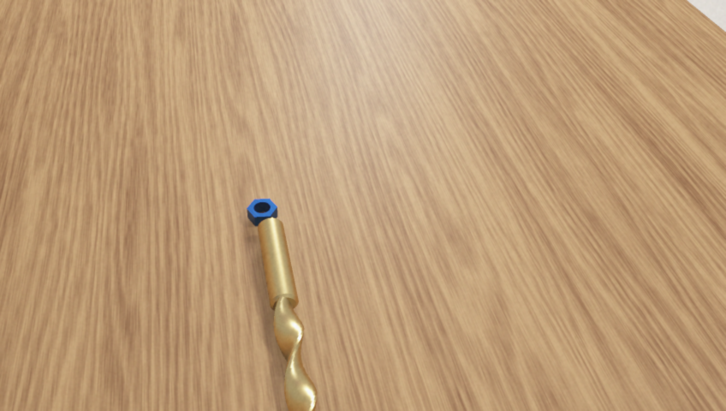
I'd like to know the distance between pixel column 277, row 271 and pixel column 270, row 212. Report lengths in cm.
Approx. 4.4 cm.

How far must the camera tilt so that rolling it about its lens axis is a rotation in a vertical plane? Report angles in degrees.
Approx. 42 degrees.

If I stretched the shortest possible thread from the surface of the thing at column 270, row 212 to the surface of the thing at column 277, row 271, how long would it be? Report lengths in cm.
Approx. 0.6 cm.

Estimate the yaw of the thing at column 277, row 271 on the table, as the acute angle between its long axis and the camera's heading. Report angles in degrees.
Approx. 15 degrees.

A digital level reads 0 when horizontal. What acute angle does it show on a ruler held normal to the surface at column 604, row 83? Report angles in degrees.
Approx. 90 degrees.

